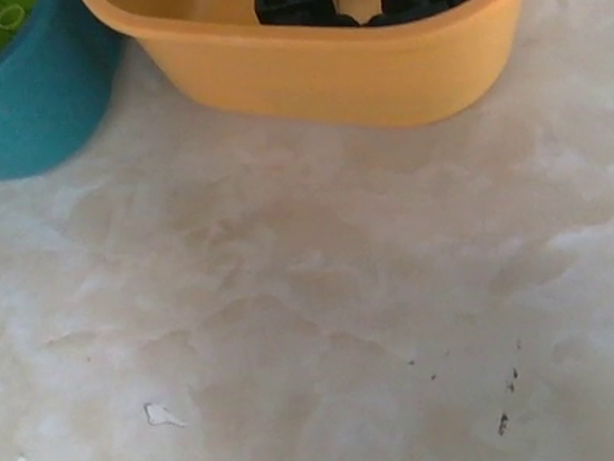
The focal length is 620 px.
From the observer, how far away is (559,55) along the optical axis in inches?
9.33

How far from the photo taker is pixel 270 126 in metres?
0.253

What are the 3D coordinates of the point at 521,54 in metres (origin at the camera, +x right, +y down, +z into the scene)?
(0.083, -0.068, 0.241)

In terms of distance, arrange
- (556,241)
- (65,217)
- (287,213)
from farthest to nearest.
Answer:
(65,217) > (287,213) > (556,241)

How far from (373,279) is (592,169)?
85mm

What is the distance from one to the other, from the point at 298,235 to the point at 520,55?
0.110m

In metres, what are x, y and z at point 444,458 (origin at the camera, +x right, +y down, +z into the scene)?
(0.042, 0.070, 0.185)

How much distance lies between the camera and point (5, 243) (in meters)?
0.258

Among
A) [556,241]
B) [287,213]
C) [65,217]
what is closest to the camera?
[556,241]

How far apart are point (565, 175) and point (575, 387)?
0.074m

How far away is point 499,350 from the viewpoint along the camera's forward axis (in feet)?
0.640

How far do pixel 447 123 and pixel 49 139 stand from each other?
0.506 ft

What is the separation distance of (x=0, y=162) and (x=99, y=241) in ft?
0.160

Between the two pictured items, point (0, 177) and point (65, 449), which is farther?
point (0, 177)

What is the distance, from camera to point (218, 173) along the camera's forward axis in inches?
9.79

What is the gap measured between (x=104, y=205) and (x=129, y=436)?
3.74 inches

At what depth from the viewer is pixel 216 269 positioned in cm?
23.0

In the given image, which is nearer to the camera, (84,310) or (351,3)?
(84,310)

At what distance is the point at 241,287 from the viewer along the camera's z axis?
225 mm

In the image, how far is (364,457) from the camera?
0.190m

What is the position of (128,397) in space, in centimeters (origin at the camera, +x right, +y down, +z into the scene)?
(-6.3, 5.9, 21.6)

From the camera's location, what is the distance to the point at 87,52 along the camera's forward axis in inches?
9.53

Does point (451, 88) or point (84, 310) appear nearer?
point (451, 88)
